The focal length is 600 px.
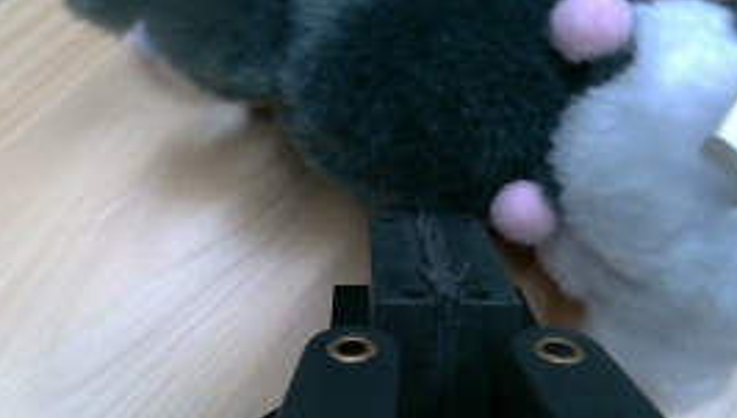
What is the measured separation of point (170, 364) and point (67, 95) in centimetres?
6.7

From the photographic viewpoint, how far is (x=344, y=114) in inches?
3.98

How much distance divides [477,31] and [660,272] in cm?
4.7

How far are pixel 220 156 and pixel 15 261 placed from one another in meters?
0.04

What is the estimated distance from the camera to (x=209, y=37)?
106 millimetres

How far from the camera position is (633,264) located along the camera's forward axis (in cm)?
9.4

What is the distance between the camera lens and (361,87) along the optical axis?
100mm

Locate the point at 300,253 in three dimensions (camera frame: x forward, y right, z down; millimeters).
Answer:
(119, -14, 9)

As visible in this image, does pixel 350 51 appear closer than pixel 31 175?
Yes

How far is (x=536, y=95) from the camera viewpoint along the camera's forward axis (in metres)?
0.10

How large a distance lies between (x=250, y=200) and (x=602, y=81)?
0.229ft

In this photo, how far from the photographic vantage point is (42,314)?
111 mm

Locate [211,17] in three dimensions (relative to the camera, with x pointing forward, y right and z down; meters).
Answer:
(0.105, -0.027, -0.033)

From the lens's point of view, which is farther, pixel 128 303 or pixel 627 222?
pixel 128 303

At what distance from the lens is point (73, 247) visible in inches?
4.62

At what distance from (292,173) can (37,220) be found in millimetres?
52

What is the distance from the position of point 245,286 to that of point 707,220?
3.11 inches

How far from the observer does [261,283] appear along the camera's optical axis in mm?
116

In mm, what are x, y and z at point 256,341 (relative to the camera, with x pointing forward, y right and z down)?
(111, -21, 25)

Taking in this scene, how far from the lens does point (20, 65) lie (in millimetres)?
137
